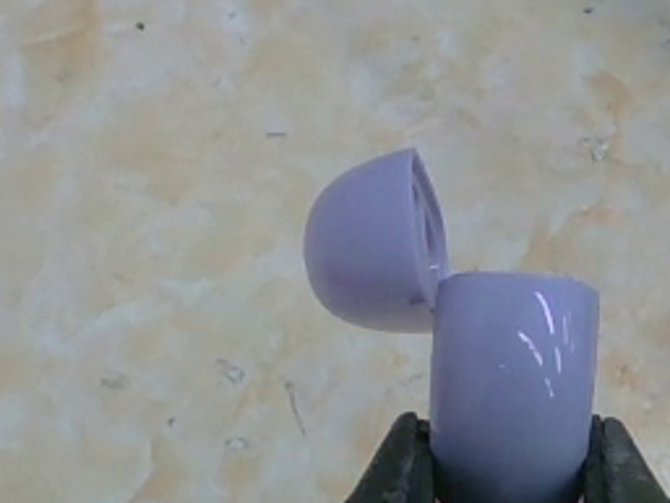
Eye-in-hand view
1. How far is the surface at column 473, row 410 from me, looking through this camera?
12 centimetres
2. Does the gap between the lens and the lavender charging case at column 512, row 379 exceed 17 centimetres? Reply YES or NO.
NO
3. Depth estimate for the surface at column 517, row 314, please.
11 centimetres
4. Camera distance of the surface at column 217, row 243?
37 centimetres
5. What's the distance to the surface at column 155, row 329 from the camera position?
36 centimetres
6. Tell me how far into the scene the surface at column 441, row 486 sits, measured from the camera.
12 centimetres
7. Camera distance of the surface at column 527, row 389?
11 centimetres
